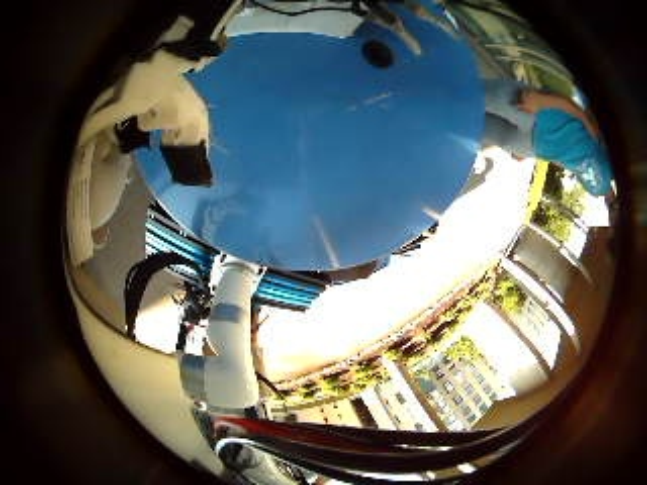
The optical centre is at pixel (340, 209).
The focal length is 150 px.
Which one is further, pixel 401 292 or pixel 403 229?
pixel 401 292

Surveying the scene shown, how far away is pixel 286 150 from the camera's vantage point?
0.242 metres

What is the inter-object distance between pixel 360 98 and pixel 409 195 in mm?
270

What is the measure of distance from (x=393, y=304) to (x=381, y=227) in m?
3.218

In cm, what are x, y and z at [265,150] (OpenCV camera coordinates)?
(-12.3, -13.0, 23.0)

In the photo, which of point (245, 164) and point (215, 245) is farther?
point (215, 245)

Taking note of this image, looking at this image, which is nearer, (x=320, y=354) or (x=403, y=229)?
(x=403, y=229)

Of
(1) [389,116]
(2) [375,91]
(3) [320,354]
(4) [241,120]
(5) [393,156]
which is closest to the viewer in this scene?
(4) [241,120]

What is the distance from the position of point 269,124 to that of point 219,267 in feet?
1.173

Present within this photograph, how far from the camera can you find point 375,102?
24.7cm

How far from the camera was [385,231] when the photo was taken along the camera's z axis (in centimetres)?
42.2

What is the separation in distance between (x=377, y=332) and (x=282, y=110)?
4300 mm

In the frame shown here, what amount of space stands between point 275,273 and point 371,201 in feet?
1.076

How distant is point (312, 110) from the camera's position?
0.223 m

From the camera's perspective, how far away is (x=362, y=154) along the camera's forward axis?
0.963 feet

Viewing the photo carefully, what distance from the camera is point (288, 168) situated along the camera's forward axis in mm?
259

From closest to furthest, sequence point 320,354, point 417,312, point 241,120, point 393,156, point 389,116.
point 241,120 → point 389,116 → point 393,156 → point 320,354 → point 417,312

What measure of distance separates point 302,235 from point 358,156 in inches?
8.17

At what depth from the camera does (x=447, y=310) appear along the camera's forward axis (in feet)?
13.985

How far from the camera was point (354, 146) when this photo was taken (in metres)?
0.281

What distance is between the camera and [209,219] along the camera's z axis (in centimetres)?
24.1

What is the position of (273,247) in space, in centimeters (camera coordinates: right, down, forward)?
(-14.0, 4.7, 32.2)

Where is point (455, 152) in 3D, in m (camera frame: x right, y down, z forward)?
(0.382, -0.238, 0.381)
